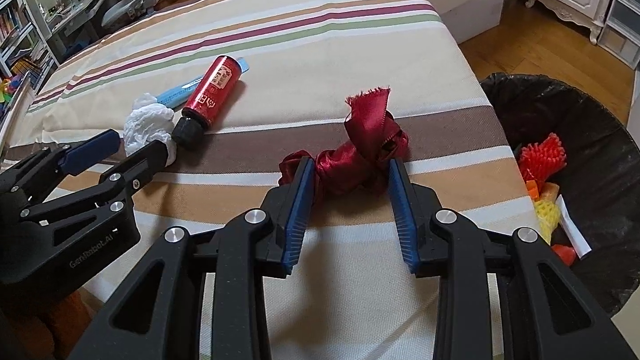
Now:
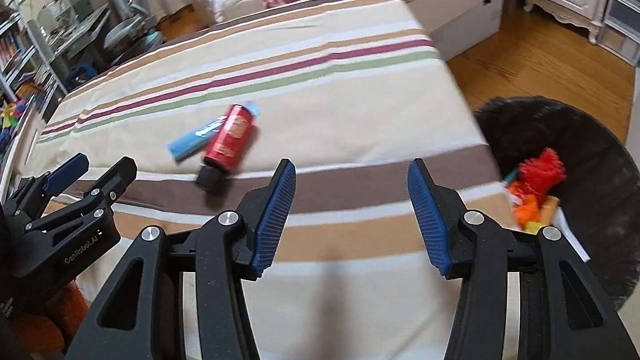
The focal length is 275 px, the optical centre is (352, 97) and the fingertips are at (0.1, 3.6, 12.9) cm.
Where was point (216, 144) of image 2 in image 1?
[197, 94]
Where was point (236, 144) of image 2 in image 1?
[219, 95]
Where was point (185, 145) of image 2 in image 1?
[168, 100]
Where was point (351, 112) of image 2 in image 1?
[347, 69]
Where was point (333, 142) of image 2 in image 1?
[326, 97]
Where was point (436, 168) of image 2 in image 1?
[438, 128]
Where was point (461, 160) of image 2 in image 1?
[465, 120]
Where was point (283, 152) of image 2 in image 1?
[272, 106]
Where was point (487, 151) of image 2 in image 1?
[492, 114]
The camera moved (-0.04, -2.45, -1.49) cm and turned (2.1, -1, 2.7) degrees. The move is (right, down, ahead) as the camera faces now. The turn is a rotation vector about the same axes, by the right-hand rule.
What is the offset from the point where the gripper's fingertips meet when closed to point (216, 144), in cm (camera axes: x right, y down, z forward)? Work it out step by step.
In image 1: (197, 94)
Lens distortion: too large to triangulate
Estimated depth ≈ 18.0 cm
Right of the camera ≈ -9.9 cm
Down from the camera ≈ 3.4 cm
From the fingertips = (right, down, depth) - fingertips = (-9.9, 3.4, 18.0) - (0.1, 3.6, 12.9) = (-10.0, -0.2, 5.1) cm
Would closing now pinch that exact spot? no
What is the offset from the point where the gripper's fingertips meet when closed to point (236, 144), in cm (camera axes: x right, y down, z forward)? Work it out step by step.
In image 1: (219, 95)
Lens distortion: too large to triangulate
Estimated depth ≈ 18.8 cm
Right of the camera ≈ -8.6 cm
Down from the camera ≈ 3.5 cm
From the fingertips = (right, down, depth) - fingertips = (-8.6, 3.5, 18.8) - (0.1, 3.6, 12.9) = (-8.7, -0.1, 5.9) cm
Would closing now pinch that exact spot? no
